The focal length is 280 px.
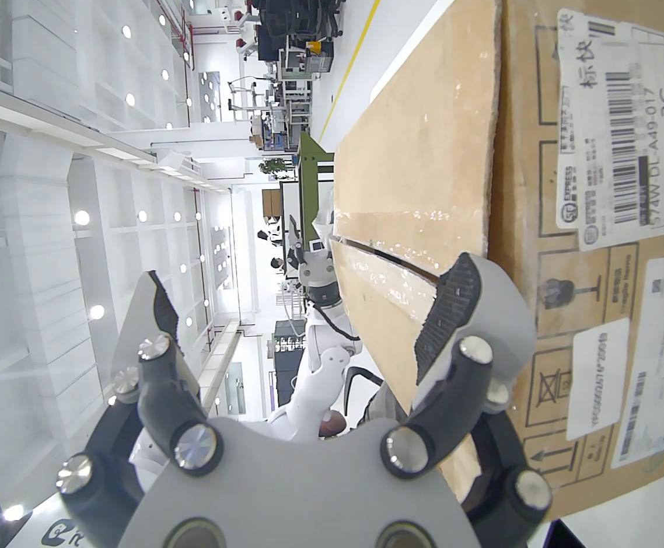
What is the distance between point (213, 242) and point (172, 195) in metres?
1.431

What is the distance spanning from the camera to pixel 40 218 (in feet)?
10.870

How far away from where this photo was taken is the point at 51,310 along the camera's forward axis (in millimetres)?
3485

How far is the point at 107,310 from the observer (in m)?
4.286

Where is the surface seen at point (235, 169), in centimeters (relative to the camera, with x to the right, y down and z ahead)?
(-237.7, -252.6, 636.5)

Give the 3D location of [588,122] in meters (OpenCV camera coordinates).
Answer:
(0.087, -0.051, 0.089)

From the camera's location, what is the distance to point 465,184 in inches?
3.86

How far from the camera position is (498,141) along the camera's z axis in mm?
93

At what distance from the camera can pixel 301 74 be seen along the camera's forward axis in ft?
12.996

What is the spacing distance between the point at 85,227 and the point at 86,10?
333.8 centimetres

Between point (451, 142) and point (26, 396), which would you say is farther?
point (26, 396)

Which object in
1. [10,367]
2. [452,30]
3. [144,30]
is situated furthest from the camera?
[144,30]

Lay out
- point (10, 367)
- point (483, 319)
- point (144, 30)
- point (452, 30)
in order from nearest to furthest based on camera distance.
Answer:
point (483, 319) → point (452, 30) → point (10, 367) → point (144, 30)

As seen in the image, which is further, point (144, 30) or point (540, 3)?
point (144, 30)

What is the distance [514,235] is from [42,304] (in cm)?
522.3

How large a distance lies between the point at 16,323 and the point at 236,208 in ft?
14.574

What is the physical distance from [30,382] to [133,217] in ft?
9.977

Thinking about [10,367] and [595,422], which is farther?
[10,367]

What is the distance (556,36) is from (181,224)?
7229 mm

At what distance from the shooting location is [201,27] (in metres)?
5.500

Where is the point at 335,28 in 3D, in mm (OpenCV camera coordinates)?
(38, -2982, 3076)

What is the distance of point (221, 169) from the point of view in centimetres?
635.7

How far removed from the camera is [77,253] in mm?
3914
